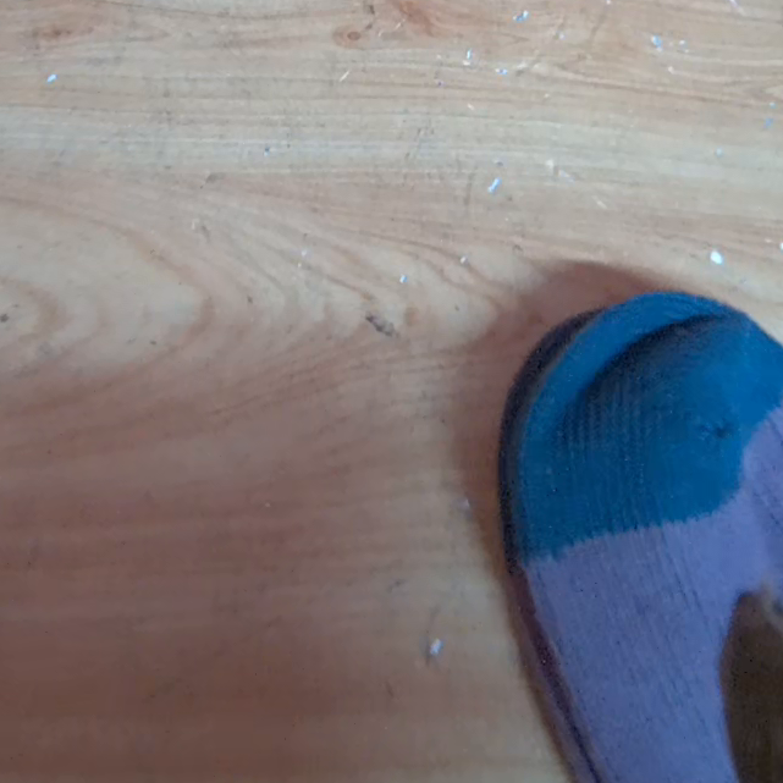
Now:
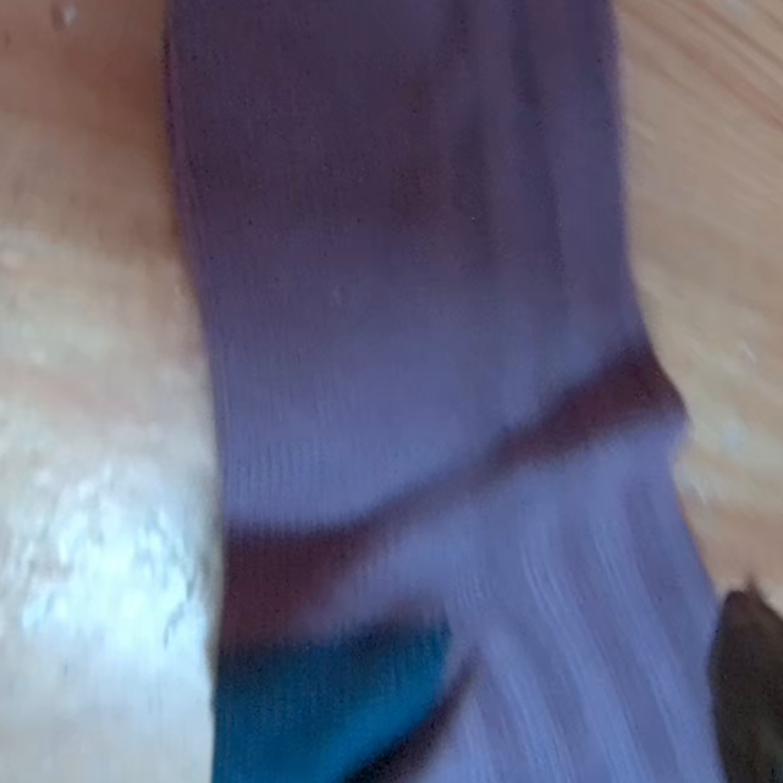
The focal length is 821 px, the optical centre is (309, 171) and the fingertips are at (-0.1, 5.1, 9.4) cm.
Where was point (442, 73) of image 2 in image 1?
out of view
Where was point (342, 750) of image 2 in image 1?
out of view
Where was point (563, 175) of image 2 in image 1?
out of view
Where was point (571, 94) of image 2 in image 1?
out of view
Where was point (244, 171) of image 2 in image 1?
[663, 758]
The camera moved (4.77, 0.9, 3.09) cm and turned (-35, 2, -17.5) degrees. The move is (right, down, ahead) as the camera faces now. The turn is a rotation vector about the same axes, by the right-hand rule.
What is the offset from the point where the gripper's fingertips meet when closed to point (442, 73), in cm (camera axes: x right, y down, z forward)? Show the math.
Match in image 1: out of view, so can't triangulate
Depth: about 14.1 cm
Right of the camera = (x - centre x) * depth / focal length = (442 - 309) * 14.1 / 821 = 2.3 cm
Down from the camera = (y - centre y) * depth / focal length = (73 - 171) * 14.1 / 821 = -1.7 cm
Offset = (right, down, depth) - fingertips = (2.3, -1.7, 14.1) - (-0.1, 5.1, 9.4) = (2.4, -6.8, 4.7) cm
Is that point where the fingertips would close? no
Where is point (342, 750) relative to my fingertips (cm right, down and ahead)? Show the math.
Match in image 1: out of view, so can't triangulate
Depth: about 13.5 cm
Right of the camera: about 0.5 cm
Down from the camera: about 8.9 cm
Offset = (right, down, depth) - fingertips = (0.5, 8.9, 13.5) - (-0.1, 5.1, 9.4) = (0.6, 3.8, 4.1) cm
Is that point where the fingertips would close? no
